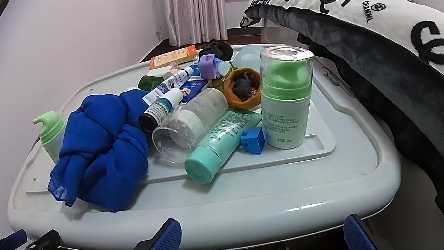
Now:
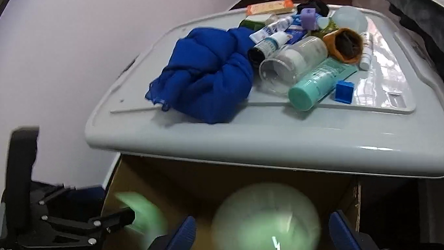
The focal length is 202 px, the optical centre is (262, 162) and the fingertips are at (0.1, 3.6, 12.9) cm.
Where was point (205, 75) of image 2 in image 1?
[98, 156]
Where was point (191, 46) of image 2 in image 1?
[81, 123]
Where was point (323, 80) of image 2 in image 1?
[221, 142]
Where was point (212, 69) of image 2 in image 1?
[104, 148]
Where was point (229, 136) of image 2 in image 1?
[133, 226]
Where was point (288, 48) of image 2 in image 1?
[182, 108]
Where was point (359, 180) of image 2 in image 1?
[285, 244]
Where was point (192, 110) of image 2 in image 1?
[93, 199]
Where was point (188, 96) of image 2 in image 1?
[85, 184]
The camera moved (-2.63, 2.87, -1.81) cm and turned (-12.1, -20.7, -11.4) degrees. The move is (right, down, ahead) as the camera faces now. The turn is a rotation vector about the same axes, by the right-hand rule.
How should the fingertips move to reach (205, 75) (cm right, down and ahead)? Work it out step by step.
Match in image 1: (98, 156)
Lens distortion: too large to triangulate
Estimated depth: about 19.2 cm
Right of the camera: about -6.0 cm
Down from the camera: about -9.1 cm
Offset = (right, down, depth) - fingertips = (-6.0, -9.1, 19.2) - (0.1, 3.6, 12.9) = (-6.1, -12.7, 6.3) cm
Would closing now pinch that exact spot? no
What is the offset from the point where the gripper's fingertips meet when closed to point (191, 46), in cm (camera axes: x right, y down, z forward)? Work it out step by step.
Match in image 1: (81, 123)
Lens distortion: too large to triangulate
Estimated depth: about 18.8 cm
Right of the camera: about -7.9 cm
Down from the camera: about -12.8 cm
Offset = (right, down, depth) - fingertips = (-7.9, -12.8, 18.8) - (0.1, 3.6, 12.9) = (-8.0, -16.4, 5.9) cm
Would closing now pinch that exact spot? no
